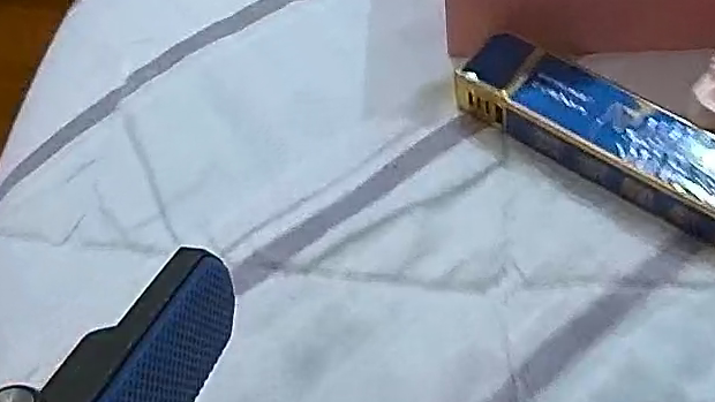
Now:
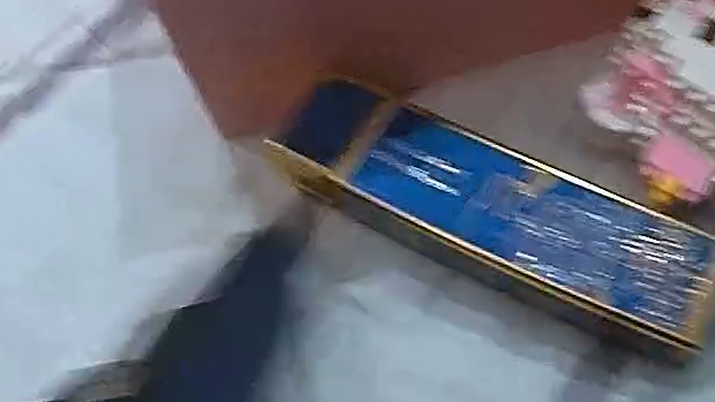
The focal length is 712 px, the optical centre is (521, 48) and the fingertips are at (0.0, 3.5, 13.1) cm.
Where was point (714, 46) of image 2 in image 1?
out of view
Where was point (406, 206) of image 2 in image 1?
[549, 115]
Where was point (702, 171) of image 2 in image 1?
out of view
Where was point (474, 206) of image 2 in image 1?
[598, 122]
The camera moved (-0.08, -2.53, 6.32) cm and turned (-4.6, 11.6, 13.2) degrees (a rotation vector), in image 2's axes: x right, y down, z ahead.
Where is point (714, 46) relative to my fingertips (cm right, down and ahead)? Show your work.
In image 1: out of view, so can't triangulate
Depth by eye ≈ 12.8 cm
Right of the camera = (x − centre x) × depth ÷ focal length = (714 − 521) × 12.8 ÷ 712 = 3.5 cm
Down from the camera = (y − centre y) × depth ÷ focal length = (46 − 48) × 12.8 ÷ 712 = 0.0 cm
From the fingertips = (right, down, depth) − fingertips = (3.5, 0.0, 12.8) − (0.0, 3.5, 13.1) = (3.5, -3.5, -0.3) cm
If I closed now, would that point be between the fingertips? no
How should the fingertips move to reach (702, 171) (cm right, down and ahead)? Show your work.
In image 1: out of view, so can't triangulate
Depth by eye ≈ 11.8 cm
Right of the camera = (x − centre x) × depth ÷ focal length = (702 − 521) × 11.8 ÷ 712 = 3.0 cm
Down from the camera = (y − centre y) × depth ÷ focal length = (171 − 48) × 11.8 ÷ 712 = 2.0 cm
From the fingertips = (right, down, depth) − fingertips = (3.0, 2.0, 11.8) − (0.0, 3.5, 13.1) = (3.0, -1.5, -1.3) cm
If I closed now, would that point be between the fingertips? maybe
